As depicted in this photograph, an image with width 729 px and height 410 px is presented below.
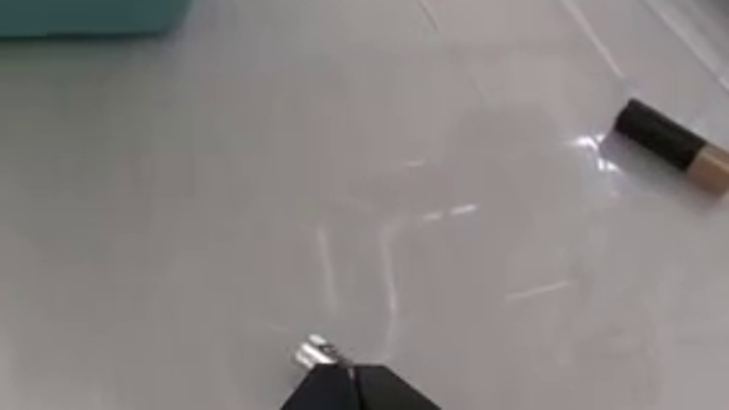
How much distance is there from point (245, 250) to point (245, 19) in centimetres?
11.9

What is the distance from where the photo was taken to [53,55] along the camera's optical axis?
31.1 centimetres

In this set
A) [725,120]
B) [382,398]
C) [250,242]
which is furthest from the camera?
[725,120]

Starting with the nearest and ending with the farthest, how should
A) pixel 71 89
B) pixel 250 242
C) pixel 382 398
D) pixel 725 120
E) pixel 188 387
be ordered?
pixel 382 398 → pixel 188 387 → pixel 250 242 → pixel 71 89 → pixel 725 120

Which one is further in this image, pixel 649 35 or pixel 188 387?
pixel 649 35

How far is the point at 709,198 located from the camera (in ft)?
1.09

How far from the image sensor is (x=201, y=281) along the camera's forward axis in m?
0.26

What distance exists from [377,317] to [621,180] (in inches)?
4.73

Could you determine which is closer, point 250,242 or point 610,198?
point 250,242

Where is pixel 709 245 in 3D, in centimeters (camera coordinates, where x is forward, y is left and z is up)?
(31.6, -12.1, -1.5)

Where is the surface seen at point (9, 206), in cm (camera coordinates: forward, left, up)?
(26.1, 11.4, 0.0)

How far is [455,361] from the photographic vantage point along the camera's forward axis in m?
0.26

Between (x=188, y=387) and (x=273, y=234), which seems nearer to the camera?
(x=188, y=387)

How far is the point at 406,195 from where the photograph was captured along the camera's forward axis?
301 millimetres

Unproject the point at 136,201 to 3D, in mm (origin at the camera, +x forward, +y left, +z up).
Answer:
(274, 76, 1)

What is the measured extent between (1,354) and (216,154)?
0.341 feet

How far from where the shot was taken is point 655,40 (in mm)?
394

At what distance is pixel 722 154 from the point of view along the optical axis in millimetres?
330

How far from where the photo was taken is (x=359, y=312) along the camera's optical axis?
264 millimetres

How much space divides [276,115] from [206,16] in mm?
61

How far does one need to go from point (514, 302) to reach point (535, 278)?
14mm

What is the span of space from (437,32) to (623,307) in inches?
5.62

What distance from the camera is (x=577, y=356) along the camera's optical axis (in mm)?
271
